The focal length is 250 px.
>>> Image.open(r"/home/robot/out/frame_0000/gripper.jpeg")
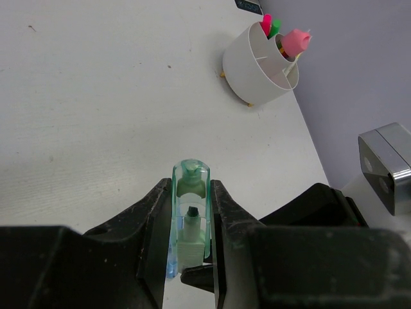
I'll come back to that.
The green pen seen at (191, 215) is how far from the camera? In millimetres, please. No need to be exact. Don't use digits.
One hundred fifty-three millimetres
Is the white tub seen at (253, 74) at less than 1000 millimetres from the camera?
Yes
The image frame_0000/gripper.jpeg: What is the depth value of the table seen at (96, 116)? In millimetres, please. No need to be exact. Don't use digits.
Three hundred forty-seven millimetres
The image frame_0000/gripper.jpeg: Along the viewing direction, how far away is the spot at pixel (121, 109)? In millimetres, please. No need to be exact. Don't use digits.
Three hundred seventy-two millimetres
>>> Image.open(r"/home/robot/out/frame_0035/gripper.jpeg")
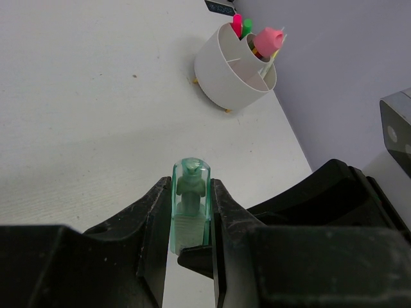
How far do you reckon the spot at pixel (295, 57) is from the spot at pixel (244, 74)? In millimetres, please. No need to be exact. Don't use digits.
Two hundred eighty-two millimetres
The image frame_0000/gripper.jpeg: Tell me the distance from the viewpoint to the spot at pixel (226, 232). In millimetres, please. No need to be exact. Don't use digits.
Seventy-four millimetres
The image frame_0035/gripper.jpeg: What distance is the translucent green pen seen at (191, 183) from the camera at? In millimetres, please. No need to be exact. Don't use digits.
One hundred forty-four millimetres
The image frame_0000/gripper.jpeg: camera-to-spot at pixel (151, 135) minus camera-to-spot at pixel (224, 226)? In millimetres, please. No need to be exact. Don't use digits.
Three hundred ten millimetres
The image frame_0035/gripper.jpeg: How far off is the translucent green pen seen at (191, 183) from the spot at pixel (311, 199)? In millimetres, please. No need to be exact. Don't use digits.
Seventy-nine millimetres
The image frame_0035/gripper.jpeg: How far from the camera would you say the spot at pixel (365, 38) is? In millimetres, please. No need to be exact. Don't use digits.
Five hundred forty-four millimetres
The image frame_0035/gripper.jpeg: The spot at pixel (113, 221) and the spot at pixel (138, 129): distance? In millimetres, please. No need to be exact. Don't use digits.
Three hundred thirteen millimetres
